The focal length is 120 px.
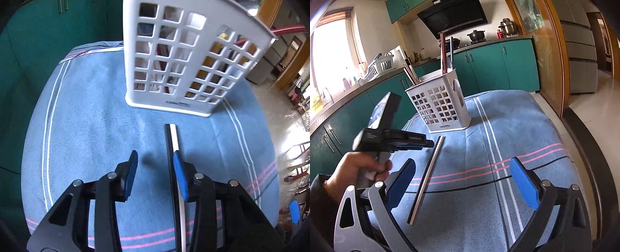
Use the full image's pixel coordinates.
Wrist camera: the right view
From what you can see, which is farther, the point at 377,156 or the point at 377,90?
the point at 377,90

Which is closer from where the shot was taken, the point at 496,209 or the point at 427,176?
the point at 496,209

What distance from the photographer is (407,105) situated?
0.895m

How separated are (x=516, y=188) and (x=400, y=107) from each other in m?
0.909

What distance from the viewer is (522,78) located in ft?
4.254

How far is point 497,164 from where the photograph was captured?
20.1 cm

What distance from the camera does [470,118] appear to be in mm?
353

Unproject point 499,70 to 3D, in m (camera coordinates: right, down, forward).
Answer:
(0.449, -0.679, 1.317)

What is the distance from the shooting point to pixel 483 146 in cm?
25.3

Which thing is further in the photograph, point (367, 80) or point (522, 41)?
point (522, 41)

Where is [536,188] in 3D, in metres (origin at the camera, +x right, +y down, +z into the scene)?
(0.049, 0.042, 0.061)

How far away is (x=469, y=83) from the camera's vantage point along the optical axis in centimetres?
150.8

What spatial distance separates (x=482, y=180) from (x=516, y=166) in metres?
0.106

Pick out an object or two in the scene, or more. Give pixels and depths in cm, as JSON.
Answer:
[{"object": "blue striped cloth", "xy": [523, 126], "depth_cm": 25.6}]

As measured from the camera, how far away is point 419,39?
1.634 meters

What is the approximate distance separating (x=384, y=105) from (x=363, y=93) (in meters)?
0.612

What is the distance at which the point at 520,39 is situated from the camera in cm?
100.9

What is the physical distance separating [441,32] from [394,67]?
1192 millimetres
